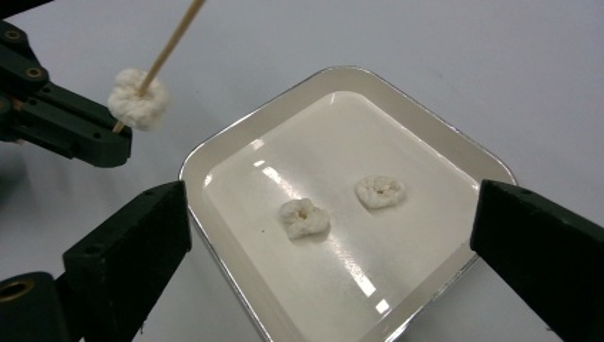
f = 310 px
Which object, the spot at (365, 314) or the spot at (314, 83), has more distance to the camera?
The spot at (314, 83)
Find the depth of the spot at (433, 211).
~7 inches
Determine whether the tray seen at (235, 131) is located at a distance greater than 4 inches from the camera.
Yes
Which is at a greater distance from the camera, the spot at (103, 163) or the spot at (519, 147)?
The spot at (519, 147)
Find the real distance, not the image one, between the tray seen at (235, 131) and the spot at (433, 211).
~5 inches
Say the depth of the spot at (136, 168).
~8 inches
